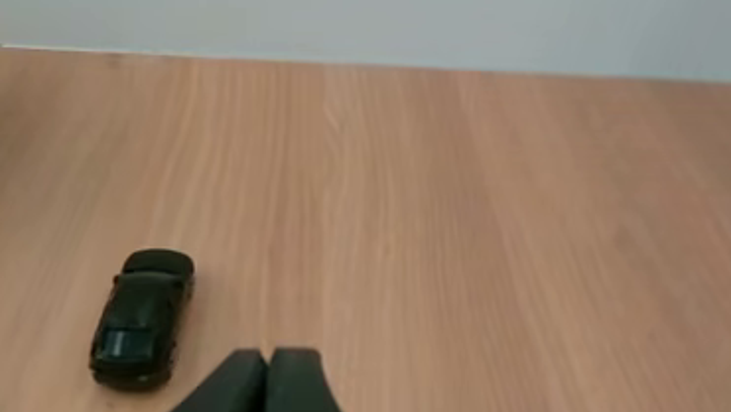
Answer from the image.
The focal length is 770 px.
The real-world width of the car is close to 1.1 inches.
